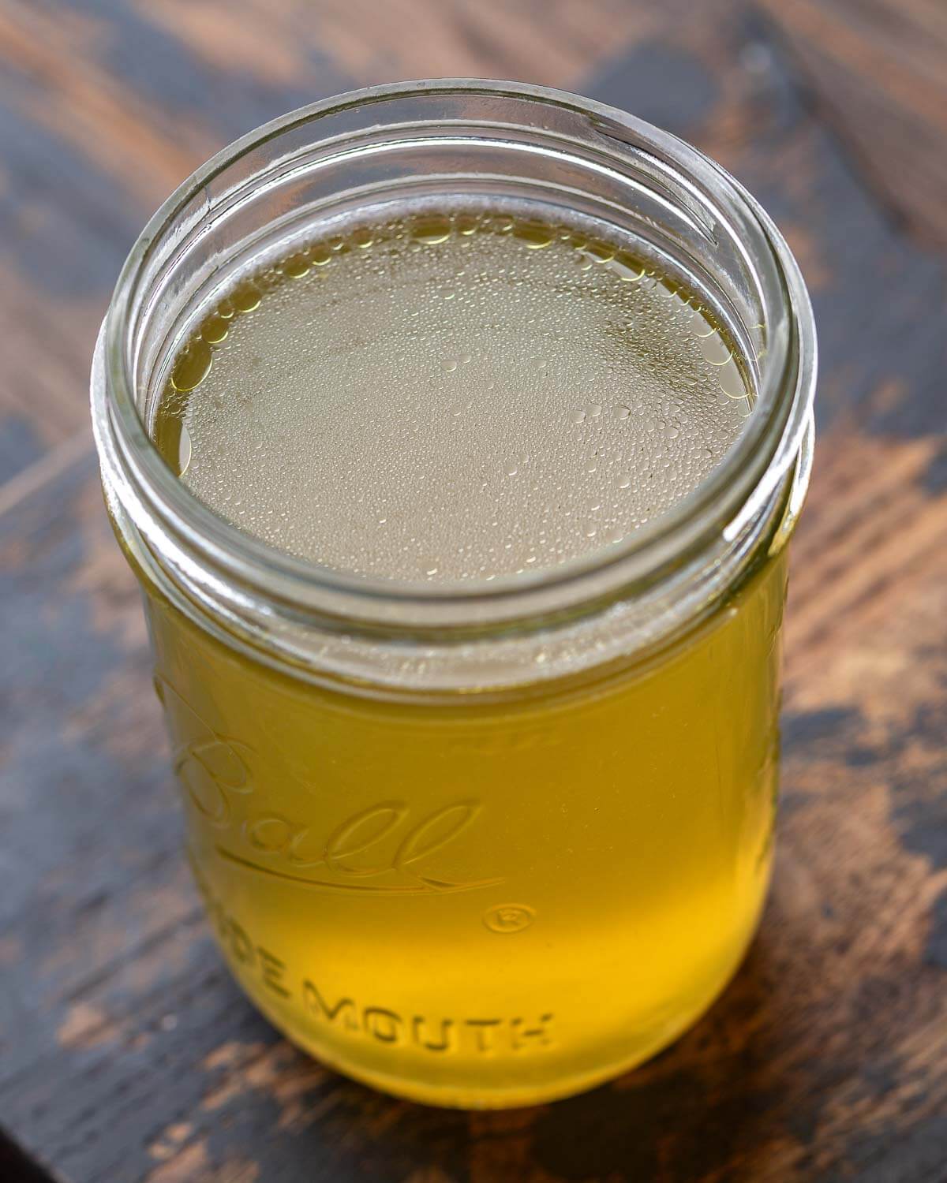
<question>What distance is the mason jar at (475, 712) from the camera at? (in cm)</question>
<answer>That's 30.5 centimetres.</answer>
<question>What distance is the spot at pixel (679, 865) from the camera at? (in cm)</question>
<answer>That's 34.2 centimetres.</answer>
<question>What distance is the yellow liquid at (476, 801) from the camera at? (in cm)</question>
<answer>That's 31.8 centimetres.</answer>
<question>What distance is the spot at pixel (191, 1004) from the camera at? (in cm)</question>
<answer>That's 39.3 centimetres.</answer>
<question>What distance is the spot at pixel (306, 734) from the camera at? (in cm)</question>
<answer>That's 31.7 centimetres.</answer>
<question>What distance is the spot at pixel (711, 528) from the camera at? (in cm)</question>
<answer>That's 29.8 centimetres.</answer>
